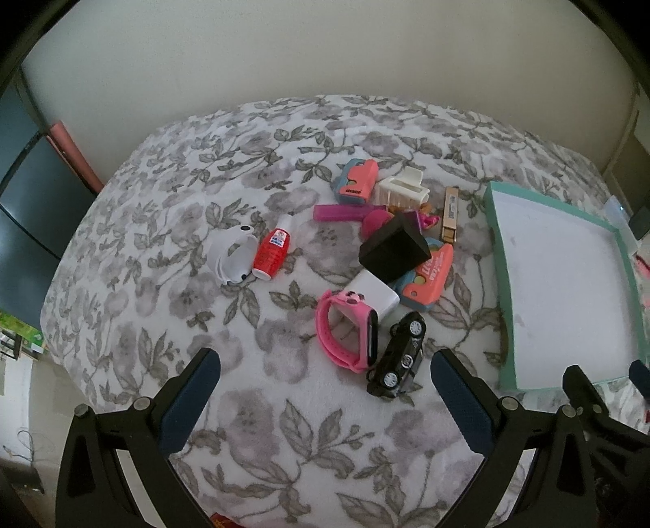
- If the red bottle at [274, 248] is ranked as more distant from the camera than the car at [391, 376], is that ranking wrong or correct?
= correct
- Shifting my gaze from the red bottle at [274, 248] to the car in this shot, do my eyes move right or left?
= right
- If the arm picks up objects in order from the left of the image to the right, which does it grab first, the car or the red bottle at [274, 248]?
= the red bottle
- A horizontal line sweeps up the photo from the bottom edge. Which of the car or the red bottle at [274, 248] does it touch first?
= the car
